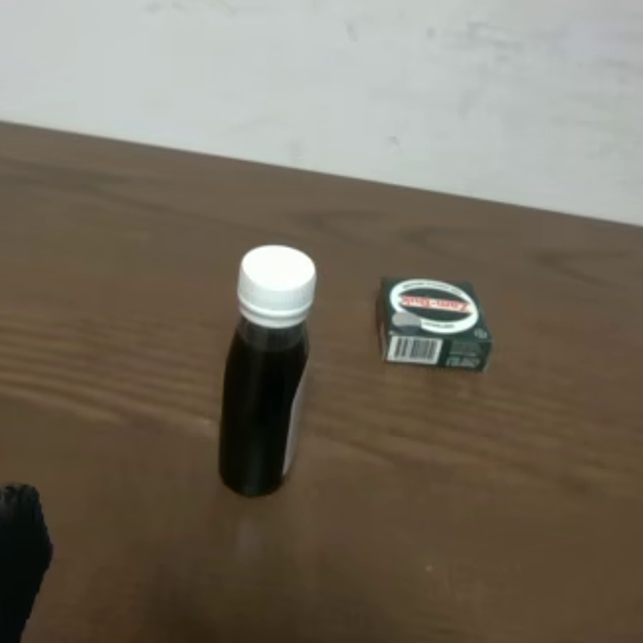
The Euclidean distance from the gripper fingertips to the dark green Zam-Buk box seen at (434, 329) is 29.2 centimeters.
